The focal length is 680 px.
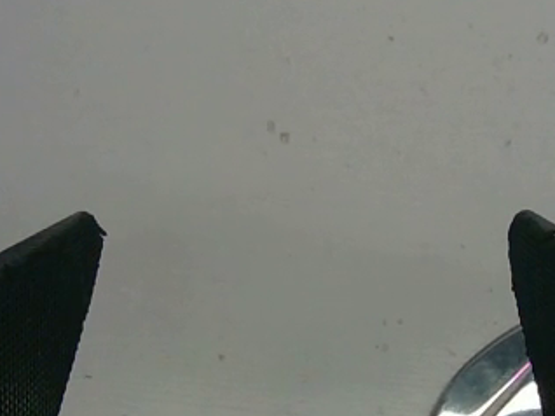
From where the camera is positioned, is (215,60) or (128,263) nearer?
(128,263)

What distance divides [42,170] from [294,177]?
0.497 feet

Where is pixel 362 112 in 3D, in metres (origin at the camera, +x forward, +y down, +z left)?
(0.413, -0.059, -0.052)

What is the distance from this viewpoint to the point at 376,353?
0.357 metres

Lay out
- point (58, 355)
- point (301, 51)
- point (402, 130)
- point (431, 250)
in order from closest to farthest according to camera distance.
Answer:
point (58, 355) → point (431, 250) → point (402, 130) → point (301, 51)

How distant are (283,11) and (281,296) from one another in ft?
0.635

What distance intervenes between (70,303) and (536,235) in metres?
0.090

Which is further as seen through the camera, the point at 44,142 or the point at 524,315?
the point at 44,142

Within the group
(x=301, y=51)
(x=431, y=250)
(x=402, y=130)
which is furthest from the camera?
(x=301, y=51)

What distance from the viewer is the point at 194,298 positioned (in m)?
0.379

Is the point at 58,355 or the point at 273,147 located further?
the point at 273,147

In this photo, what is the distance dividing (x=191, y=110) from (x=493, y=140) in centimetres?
18.6

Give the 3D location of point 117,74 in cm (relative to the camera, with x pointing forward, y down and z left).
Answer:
(44.2, -8.6, 10.2)

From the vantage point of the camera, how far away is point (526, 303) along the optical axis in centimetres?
13.3

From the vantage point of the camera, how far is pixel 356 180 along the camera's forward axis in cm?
39.6

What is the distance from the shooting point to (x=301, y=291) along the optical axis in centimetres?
37.4

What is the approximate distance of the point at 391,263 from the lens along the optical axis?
375 millimetres

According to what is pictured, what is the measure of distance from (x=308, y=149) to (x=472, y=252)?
0.113 metres

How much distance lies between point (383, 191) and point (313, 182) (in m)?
0.041

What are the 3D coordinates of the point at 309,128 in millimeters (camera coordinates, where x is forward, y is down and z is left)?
(412, -49, -20)

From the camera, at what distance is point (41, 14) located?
467mm

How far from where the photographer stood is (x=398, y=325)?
0.361 metres

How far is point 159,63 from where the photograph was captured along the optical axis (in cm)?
44.2
